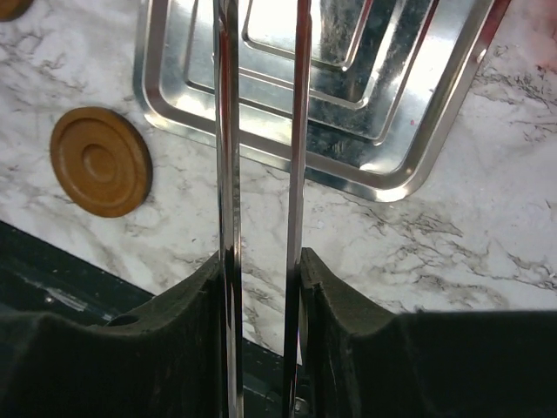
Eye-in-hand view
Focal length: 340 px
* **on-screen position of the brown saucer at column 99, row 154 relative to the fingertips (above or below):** Above
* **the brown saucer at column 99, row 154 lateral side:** Left
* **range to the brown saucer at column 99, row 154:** 0.334 m
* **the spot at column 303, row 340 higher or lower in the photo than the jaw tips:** Lower
